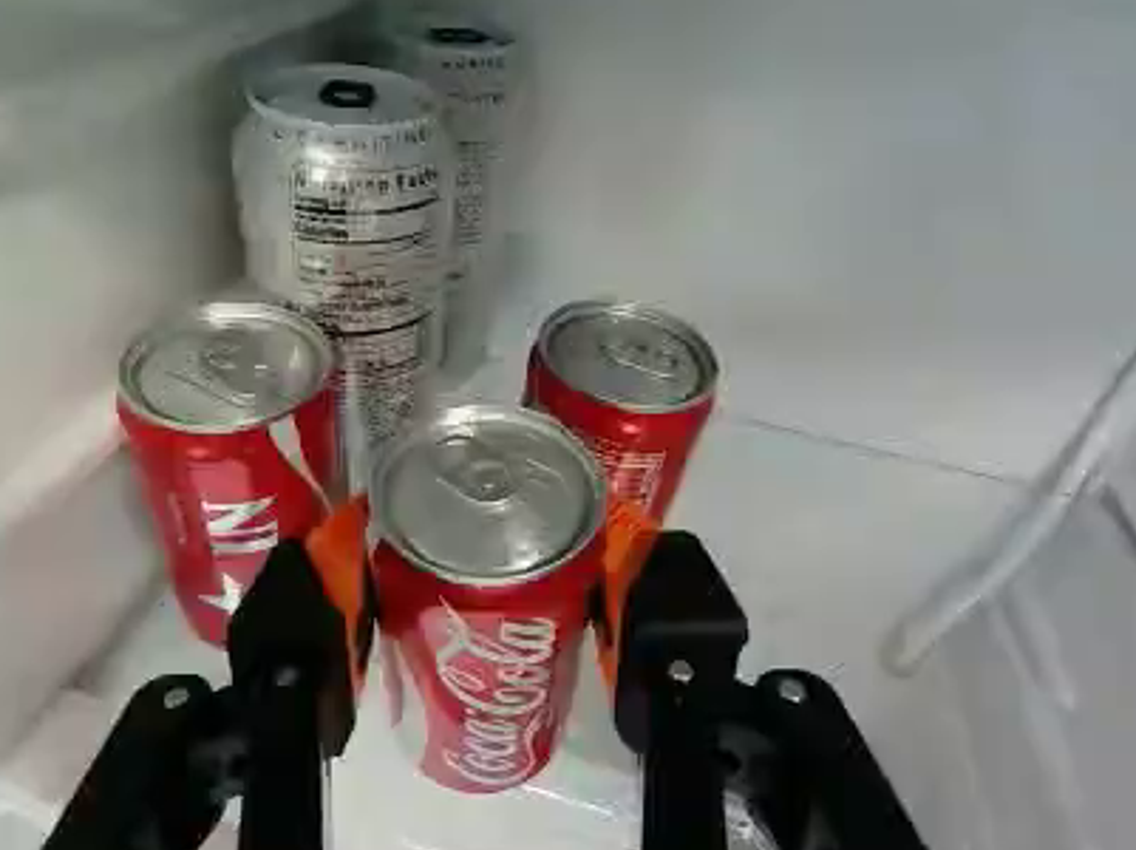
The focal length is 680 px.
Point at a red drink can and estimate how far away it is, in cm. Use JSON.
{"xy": [491, 664], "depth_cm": 13.8}
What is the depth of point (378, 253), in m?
0.200
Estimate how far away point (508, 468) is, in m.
0.144
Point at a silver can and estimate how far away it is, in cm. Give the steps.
Location: (347, 228)
Opposite edges: (245, 259), (451, 259)
Apparent size = 451 - 245 = 206 px
True size ≈ 6.4 cm
Depth = focal length × true size / apparent size = 680 × 6.4 / 206 = 21.1 cm
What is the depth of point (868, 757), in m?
0.109
